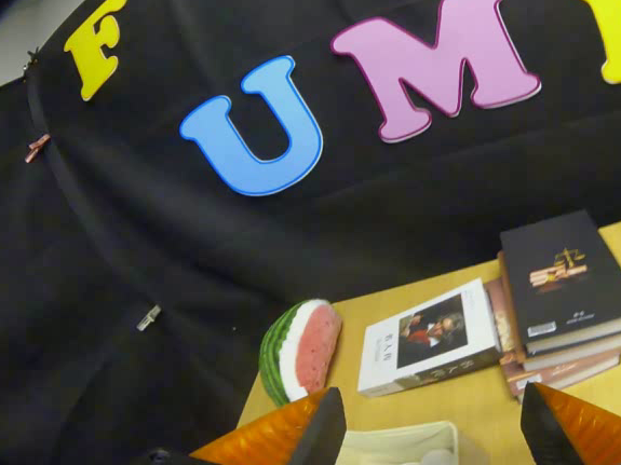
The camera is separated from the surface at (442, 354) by 19.2 in.
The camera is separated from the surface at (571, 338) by 12.8 in.
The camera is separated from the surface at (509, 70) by 22.8 in.
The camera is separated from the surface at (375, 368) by 22.6 in.
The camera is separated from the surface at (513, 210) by 29.0 in.
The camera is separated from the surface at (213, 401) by 41.4 in.
